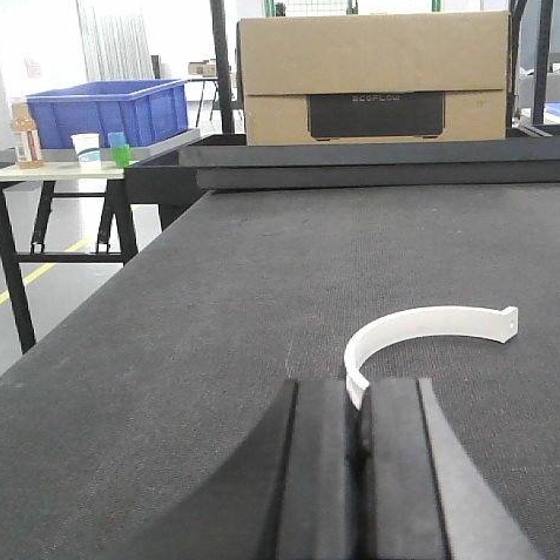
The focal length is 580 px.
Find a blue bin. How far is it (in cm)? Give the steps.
Position in the image: (141, 108)
Edge pixels: (33, 116), (186, 111)
Span in pixels = √((186 - 33)² + (116 - 111)²) = 153 px
Real span ≈ 45.8 cm
Depth = focal length × real span / span in pixels = 580 × 45.8 / 153 = 173.6 cm
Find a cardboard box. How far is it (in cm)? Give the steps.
Position in the image: (389, 78)
Edge pixels: (243, 83), (506, 75)
Span in pixels = √((506 - 243)² + (83 - 75)²) = 263 px
Real span ≈ 46.0 cm
Depth = focal length × real span / span in pixels = 580 × 46.0 / 263 = 101.4 cm
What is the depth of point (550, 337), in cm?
49.5
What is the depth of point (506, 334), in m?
0.486
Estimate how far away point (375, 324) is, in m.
0.479
